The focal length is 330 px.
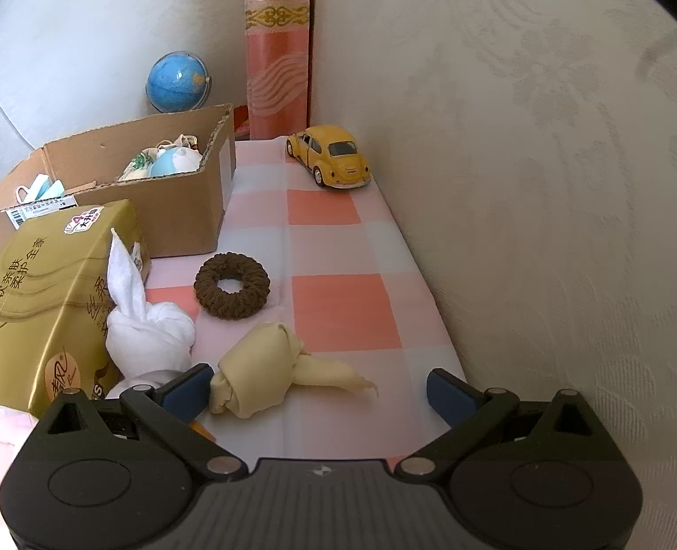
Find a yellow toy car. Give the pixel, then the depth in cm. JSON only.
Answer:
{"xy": [331, 157], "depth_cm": 27.2}

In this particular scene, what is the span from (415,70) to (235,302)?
19.3 cm

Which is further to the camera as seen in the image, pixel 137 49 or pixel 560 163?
pixel 137 49

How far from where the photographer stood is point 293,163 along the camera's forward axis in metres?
0.321

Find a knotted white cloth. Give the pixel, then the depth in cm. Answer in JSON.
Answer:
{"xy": [148, 336], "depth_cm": 12.5}

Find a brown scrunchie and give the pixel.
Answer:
(232, 291)

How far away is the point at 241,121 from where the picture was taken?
93.4 centimetres

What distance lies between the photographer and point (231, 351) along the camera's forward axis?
12.8 cm

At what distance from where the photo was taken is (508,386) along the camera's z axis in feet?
0.422

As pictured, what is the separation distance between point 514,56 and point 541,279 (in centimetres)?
9.5

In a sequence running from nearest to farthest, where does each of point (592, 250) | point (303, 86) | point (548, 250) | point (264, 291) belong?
point (592, 250) → point (548, 250) → point (264, 291) → point (303, 86)

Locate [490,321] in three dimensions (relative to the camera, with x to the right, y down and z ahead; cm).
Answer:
(7.3, 2.1, 14.4)

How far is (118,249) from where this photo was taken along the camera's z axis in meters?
0.130

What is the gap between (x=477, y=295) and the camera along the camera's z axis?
0.512 ft

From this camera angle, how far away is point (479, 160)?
14.4 cm

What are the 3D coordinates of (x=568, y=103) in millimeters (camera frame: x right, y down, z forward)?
(81, -61, 83)

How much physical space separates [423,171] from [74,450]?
22.2 cm

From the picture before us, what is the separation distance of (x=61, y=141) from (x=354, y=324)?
0.345 meters

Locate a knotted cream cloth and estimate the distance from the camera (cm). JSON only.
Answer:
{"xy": [263, 371], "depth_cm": 12.5}

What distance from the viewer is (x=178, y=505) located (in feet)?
0.132

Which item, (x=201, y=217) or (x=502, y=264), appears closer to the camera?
(x=502, y=264)
